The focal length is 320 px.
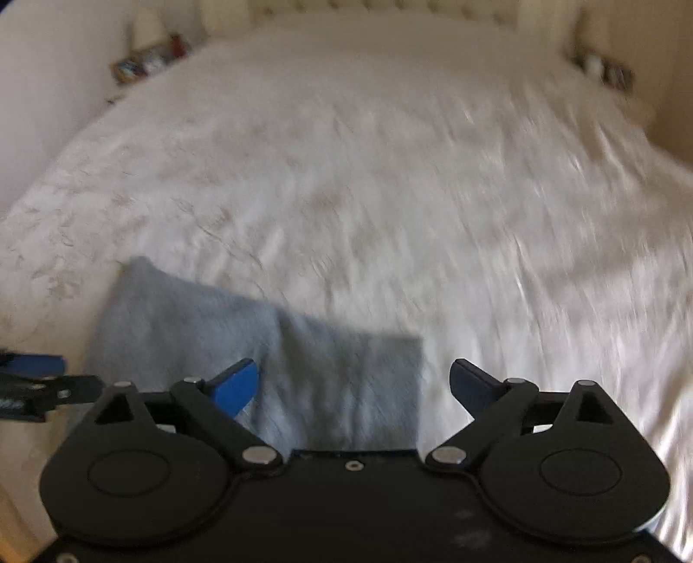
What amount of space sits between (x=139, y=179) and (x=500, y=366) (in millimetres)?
549

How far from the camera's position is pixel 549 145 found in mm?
384

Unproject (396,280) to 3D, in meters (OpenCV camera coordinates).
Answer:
(0.036, -0.010, 0.275)

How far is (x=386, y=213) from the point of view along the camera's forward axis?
319mm

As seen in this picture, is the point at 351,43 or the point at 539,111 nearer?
the point at 539,111

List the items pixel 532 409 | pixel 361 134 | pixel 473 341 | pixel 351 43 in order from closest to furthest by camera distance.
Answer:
pixel 532 409, pixel 473 341, pixel 361 134, pixel 351 43

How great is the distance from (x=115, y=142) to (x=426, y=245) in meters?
0.708

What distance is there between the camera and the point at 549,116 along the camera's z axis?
43.7 cm

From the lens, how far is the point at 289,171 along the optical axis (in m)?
0.370

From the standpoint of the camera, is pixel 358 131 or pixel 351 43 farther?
pixel 351 43

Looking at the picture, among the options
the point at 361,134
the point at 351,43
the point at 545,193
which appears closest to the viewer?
the point at 545,193

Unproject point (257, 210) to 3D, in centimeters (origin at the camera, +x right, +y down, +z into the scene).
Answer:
(-10.7, -9.1, 33.7)

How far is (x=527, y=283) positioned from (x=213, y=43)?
1504mm

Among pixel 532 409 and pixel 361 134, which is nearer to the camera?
pixel 532 409

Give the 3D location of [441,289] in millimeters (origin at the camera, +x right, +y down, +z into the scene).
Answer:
(75, -3, 268)

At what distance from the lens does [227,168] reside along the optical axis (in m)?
0.390

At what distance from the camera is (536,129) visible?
1.346 feet

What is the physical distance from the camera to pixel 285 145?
1.326 feet

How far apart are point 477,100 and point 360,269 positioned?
1.378ft

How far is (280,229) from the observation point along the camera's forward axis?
1.044 feet

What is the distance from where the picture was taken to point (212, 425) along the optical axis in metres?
0.067

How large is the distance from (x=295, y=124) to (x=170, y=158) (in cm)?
21.3

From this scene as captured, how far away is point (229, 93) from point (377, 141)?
1.327ft
